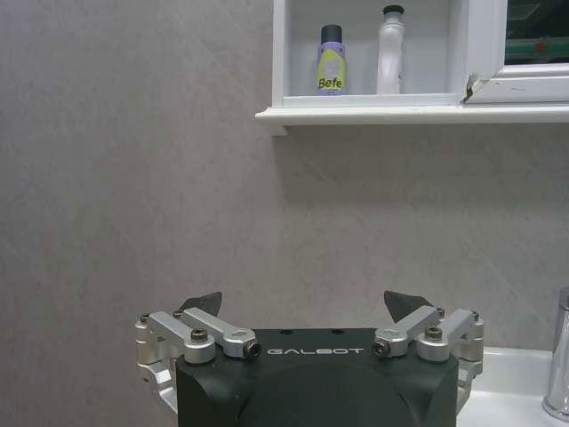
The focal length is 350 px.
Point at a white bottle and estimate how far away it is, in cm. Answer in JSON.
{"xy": [389, 58], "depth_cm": 53.8}
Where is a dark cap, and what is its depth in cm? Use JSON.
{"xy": [331, 31], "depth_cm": 54.9}
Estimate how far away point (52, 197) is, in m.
0.70
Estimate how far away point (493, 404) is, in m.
0.55
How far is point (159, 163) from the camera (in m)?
0.67
